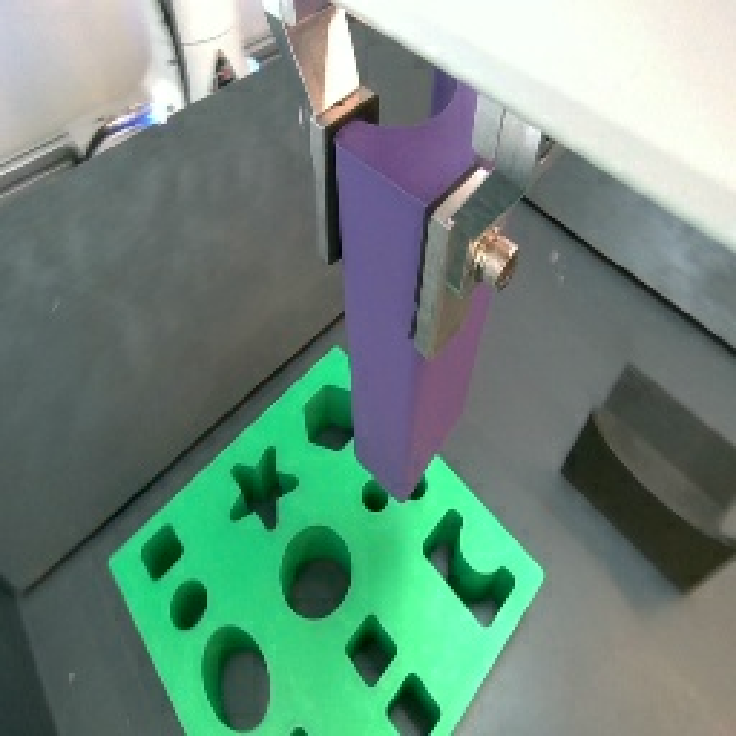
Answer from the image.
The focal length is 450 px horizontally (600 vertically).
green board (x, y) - (x=202, y=590)
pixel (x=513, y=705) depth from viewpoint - 13 inches
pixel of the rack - no rack in this image
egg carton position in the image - egg carton not visible
